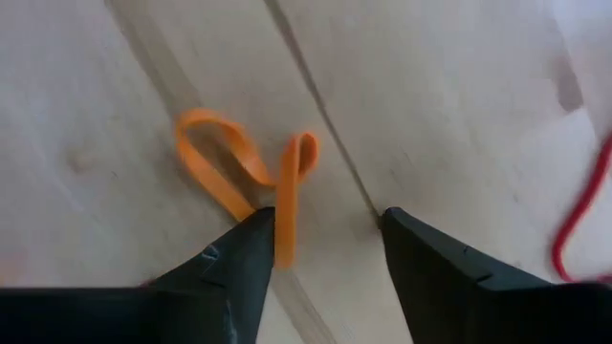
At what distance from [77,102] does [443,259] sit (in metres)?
0.112

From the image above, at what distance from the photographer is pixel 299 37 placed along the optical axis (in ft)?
0.324

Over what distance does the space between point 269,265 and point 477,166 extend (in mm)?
80

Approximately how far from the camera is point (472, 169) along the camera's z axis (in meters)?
0.110

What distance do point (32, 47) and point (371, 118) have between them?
10.6cm

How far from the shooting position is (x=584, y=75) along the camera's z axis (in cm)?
10.9

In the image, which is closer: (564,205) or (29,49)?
(29,49)

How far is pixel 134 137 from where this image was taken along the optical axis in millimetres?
98

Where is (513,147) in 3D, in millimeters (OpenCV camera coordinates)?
(75, -8, 110)

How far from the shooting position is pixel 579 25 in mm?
106

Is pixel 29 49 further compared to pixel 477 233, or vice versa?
pixel 477 233

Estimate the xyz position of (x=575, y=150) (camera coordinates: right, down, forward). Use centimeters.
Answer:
(9.9, -0.7, 11.3)

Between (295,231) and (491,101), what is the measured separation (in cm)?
8.1

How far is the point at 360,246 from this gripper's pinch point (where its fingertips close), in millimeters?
12

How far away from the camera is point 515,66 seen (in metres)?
0.106

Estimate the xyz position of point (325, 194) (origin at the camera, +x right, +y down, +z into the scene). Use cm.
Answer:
(0.7, 0.8, 10.7)

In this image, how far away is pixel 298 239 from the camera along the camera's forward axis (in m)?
0.108

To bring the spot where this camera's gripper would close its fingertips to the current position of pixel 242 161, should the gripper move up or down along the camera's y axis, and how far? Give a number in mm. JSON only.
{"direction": "up", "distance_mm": 21}

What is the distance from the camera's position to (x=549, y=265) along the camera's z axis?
0.388 feet

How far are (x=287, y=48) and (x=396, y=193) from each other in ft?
0.200

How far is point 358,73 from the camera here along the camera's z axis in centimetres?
10.2

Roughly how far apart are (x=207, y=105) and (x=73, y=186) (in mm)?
50

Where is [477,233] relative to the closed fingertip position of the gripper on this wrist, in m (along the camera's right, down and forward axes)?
(0.053, 0.005, 0.005)

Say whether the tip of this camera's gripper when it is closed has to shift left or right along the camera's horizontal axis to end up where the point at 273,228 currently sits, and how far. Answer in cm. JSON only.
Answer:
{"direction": "left", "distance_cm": 2.0}
